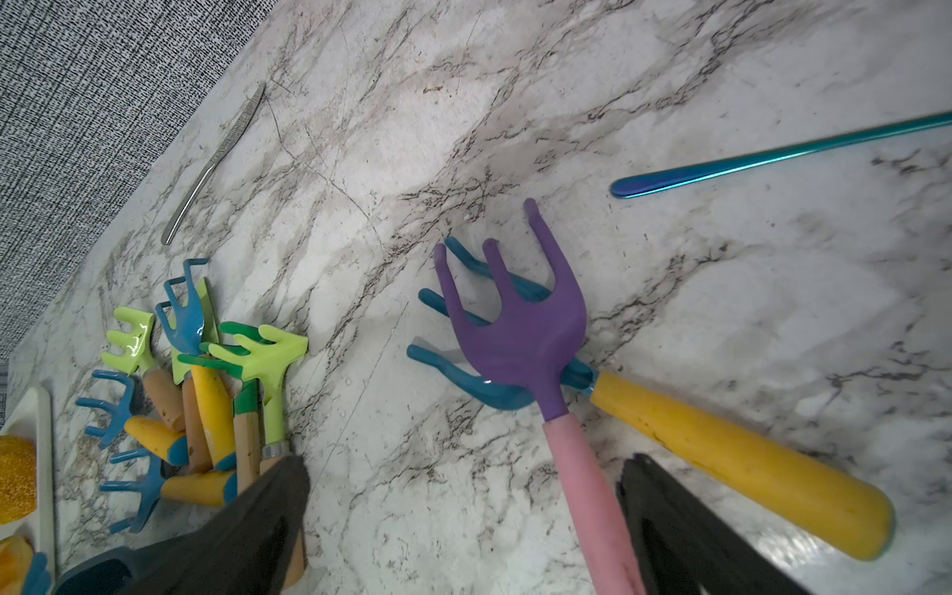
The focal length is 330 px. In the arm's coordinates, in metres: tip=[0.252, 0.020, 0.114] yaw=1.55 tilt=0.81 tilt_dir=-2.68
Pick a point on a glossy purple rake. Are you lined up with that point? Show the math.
Glossy purple rake: at (520, 352)
Going straight down, the gripper lands at: (547, 428)
Gap right in the picture: about -0.006 m
Gap up in the picture: about 0.039 m
Picture right, in the arm's axes = (cos(yaw), sin(yaw)) = (cos(1.55), sin(1.55)) = (0.021, 1.000)
Picture up, in the arm's axes = (-sin(yaw), cos(yaw)) = (-1.000, 0.021)
Move = gap right * picture right + gap up * picture up = -0.006 * (0.021, 1.000) + 0.039 * (-1.000, 0.021) = (-0.039, -0.005) m
Target = tip + move = (0.252, 0.020) + (-0.039, -0.005) = (0.213, 0.015) m
Length of the move = sqrt((-0.039)^2 + (-0.005)^2) = 0.039 m
Lined up (within 0.02 m)? 0.039 >= 0.02, so no
